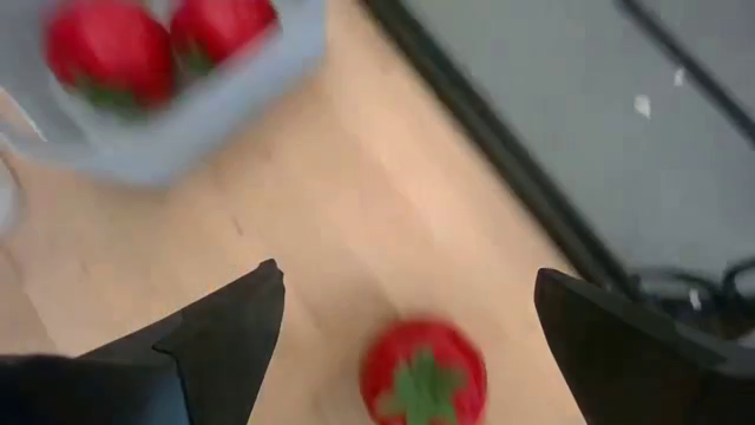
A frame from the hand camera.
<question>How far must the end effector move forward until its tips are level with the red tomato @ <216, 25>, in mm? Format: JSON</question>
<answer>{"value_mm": 142}</answer>
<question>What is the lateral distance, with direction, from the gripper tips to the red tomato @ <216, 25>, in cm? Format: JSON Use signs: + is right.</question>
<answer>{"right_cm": -10.3}</answer>
